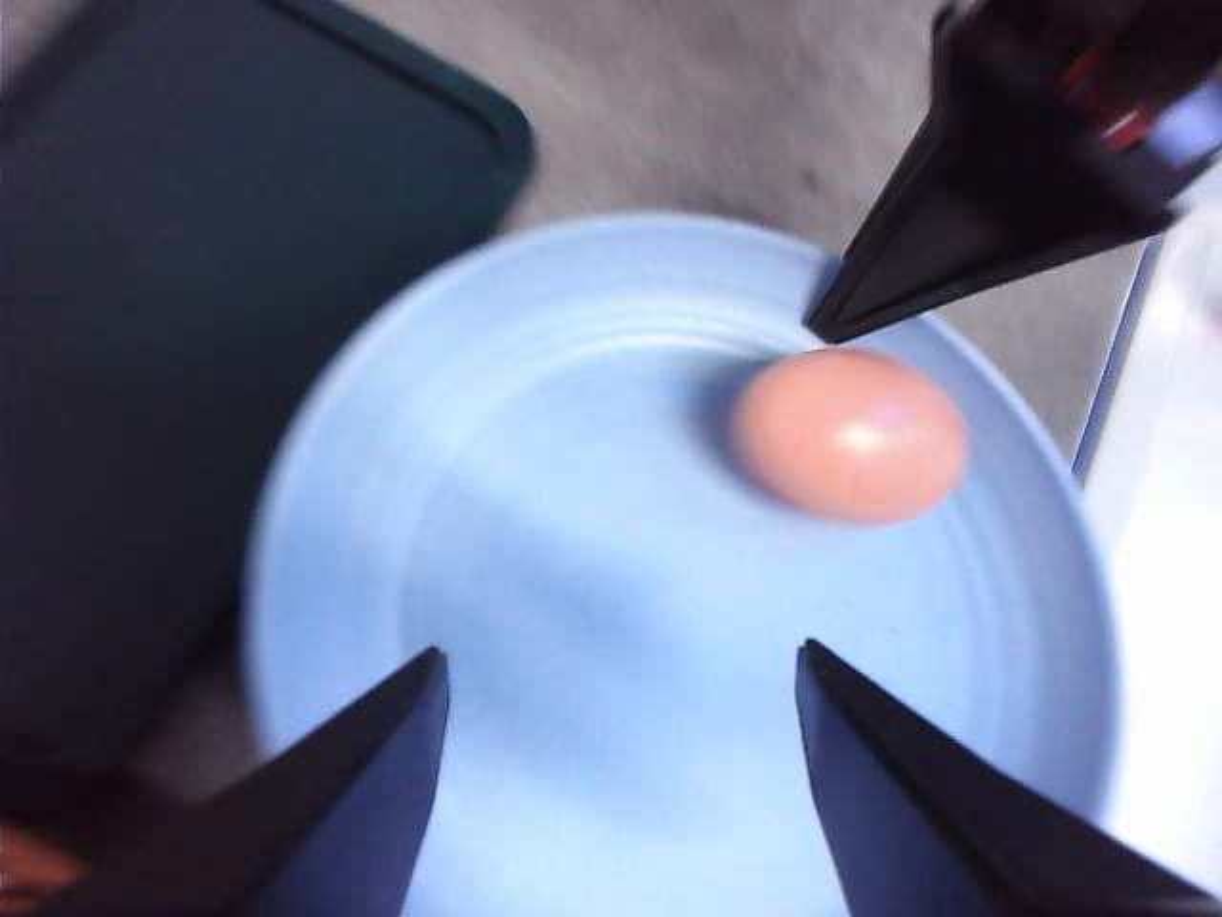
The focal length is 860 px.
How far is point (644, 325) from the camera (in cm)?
24.7
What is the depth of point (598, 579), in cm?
23.0
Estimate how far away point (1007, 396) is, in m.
0.232
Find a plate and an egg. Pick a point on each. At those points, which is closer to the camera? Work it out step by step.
Plate: pixel (506, 488), depth: about 23.7 cm
Egg: pixel (850, 434), depth: about 20.4 cm
Compare the depths: 20.4 < 23.7
Closer: egg
